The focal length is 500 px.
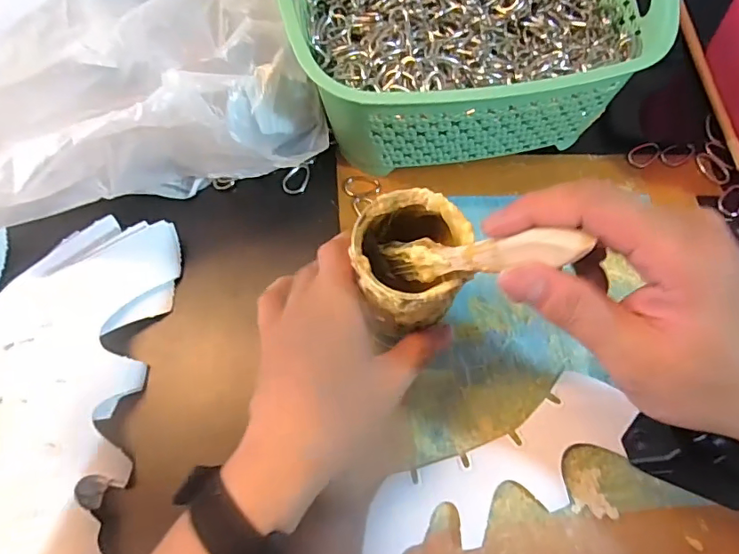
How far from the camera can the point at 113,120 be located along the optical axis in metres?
0.29

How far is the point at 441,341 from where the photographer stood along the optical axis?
1.026ft

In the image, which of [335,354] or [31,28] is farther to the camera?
[31,28]

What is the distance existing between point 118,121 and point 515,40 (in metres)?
0.29

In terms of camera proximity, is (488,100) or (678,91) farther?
(678,91)

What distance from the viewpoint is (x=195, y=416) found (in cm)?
37.8

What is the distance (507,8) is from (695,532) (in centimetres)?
41.0

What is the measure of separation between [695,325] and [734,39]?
0.39 meters

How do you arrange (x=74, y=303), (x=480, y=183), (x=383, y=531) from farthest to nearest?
(x=480, y=183)
(x=74, y=303)
(x=383, y=531)

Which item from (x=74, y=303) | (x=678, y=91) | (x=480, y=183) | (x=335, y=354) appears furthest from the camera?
(x=678, y=91)

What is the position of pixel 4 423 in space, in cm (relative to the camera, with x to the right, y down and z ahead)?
(-23.3, 9.4, 34.7)

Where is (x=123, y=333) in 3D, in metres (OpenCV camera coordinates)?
(-0.172, 0.040, 0.371)

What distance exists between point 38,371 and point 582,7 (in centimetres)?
48.8

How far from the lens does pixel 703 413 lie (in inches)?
7.57

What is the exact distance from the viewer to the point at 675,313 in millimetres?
176

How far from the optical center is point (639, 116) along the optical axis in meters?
0.56

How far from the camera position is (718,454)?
22.7 centimetres

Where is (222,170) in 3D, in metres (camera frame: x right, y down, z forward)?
(-0.111, -0.083, 0.394)

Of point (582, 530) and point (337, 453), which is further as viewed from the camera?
point (582, 530)

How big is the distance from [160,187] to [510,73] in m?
0.29

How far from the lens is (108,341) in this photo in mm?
364

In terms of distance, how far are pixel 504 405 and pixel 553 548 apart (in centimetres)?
9.3

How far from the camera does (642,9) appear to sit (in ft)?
1.17
